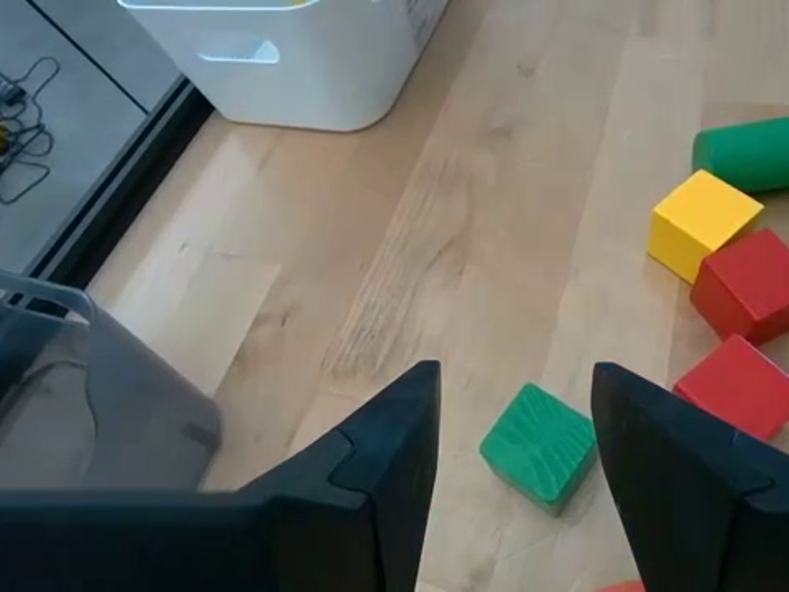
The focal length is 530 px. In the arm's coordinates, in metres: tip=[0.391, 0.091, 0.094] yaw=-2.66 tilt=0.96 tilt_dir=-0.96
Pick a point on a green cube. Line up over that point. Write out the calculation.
Green cube: at (538, 444)
Going straight down, the gripper lands at: (538, 485)
Gap right in the image ≈ 0.000 m
Gap up in the image ≈ 0.013 m
Image right, in the arm's axes = (cos(yaw), sin(yaw)) = (cos(-2.66), sin(-2.66)) = (-0.886, -0.463)
Image up, in the arm's axes = (-sin(yaw), cos(yaw)) = (0.463, -0.886)
Move = gap right × image right + gap up × image up = 0.000 × (-0.886, -0.463) + 0.013 × (0.463, -0.886) = (0.006, -0.012) m
Goal = tip + move = (0.391, 0.091) + (0.006, -0.012) = (0.397, 0.079) m
Length of the move = √(0.006² + (-0.012)²) = 0.013 m
Lined up to begin with (within 0.02 m)? 0.013 < 0.02, so yes
